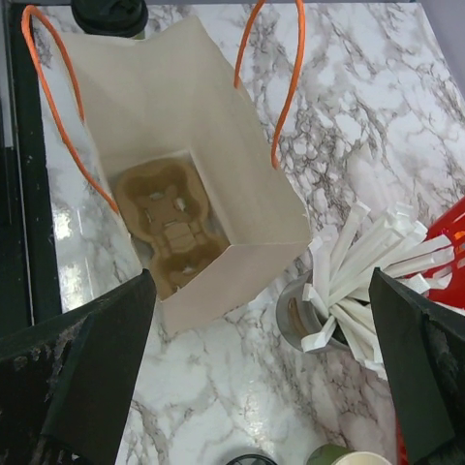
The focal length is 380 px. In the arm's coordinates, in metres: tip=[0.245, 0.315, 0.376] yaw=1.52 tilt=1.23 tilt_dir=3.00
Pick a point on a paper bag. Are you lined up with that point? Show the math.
Paper bag: pixel (161, 97)
Spot straight below the gripper: (207, 344)
Gap right in the image ≈ -0.068 m
Gap up in the image ≈ 0.230 m
Image right, in the arm's axes = (cos(yaw), sin(yaw)) = (cos(1.52), sin(1.52)) = (0.051, 0.999)
Image up, in the arm's axes = (-sin(yaw), cos(yaw)) = (-0.999, 0.051)
Move = gap right * image right + gap up * image up = -0.068 * (0.051, 0.999) + 0.230 * (-0.999, 0.051) = (-0.233, -0.056) m
Goal = tip + move = (0.245, 0.315) + (-0.233, -0.056) = (0.012, 0.259) m
Distance to move = sqrt((-0.233)^2 + (-0.056)^2) = 0.240 m
Lined up (within 0.02 m)? 0.240 >= 0.02, so no
